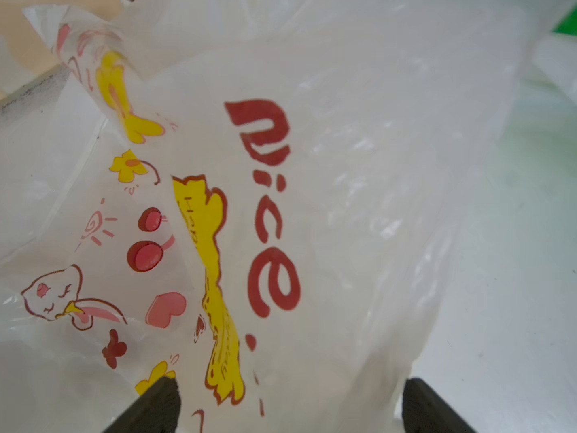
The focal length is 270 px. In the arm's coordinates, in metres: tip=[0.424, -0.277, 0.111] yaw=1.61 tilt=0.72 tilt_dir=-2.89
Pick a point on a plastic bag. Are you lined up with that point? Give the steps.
Plastic bag: at (135, 290)
Where the gripper would land if lowered vertically: (317, 350)
Error right in the picture ≈ -0.147 m
Error up in the picture ≈ 0.040 m
Picture right, in the arm's axes = (cos(yaw), sin(yaw)) = (cos(1.61), sin(1.61)) = (-0.039, 0.999)
Picture up, in the arm's axes = (-sin(yaw), cos(yaw)) = (-0.999, -0.039)
Move = error right × picture right + error up × picture up = -0.147 × (-0.039, 0.999) + 0.040 × (-0.999, -0.039) = (-0.034, -0.148) m
New position = tip + move = (0.424, -0.277) + (-0.034, -0.148) = (0.390, -0.425) m
Distance to move = √((-0.034)² + (-0.148)²) = 0.152 m
Lined up (within 0.02 m)? 0.152 ≥ 0.02, so no
